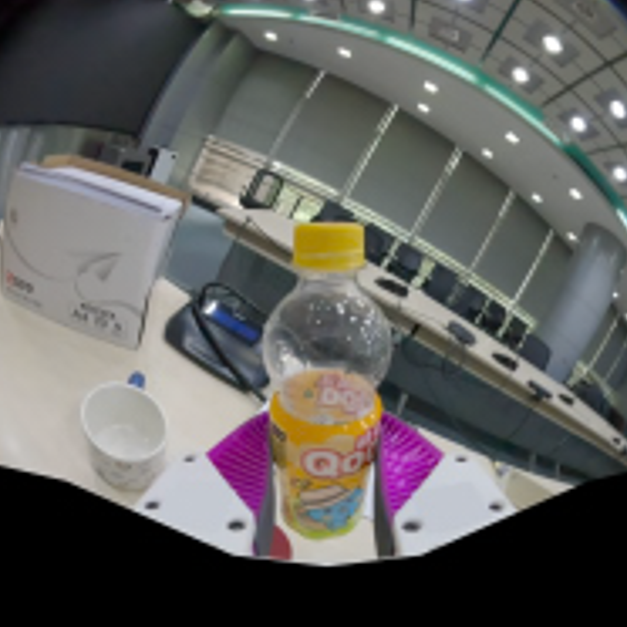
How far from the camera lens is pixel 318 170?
4531 millimetres

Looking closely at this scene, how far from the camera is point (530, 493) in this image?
33.2 cm

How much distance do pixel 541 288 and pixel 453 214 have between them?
9.099 feet

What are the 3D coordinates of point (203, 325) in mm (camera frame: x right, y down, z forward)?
(-187, 21, 479)

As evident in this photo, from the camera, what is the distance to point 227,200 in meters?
4.780

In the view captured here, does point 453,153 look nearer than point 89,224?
No

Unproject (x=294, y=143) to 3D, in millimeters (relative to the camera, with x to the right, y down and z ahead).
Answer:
(-340, -2841, 4353)

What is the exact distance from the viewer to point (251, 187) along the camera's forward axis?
4311mm

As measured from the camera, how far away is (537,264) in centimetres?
479.9

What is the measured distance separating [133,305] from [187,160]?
488.4 cm

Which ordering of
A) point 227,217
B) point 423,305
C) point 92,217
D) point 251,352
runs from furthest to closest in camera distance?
point 423,305 > point 227,217 > point 251,352 > point 92,217

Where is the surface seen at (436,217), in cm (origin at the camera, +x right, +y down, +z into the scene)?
(217.0, -169.0, 470.4)

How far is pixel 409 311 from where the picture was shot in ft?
5.002

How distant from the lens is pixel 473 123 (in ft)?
9.689

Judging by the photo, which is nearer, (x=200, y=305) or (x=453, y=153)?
(x=200, y=305)

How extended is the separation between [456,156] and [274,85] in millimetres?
3446

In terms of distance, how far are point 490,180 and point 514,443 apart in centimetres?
453.7

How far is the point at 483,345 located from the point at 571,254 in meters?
5.638

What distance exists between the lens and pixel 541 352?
2.600 meters

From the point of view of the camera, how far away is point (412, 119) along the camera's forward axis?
4.044 metres

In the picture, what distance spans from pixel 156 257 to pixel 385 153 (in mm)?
4987

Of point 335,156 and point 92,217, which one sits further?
point 335,156

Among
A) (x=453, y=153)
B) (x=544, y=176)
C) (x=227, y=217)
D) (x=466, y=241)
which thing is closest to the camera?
(x=227, y=217)
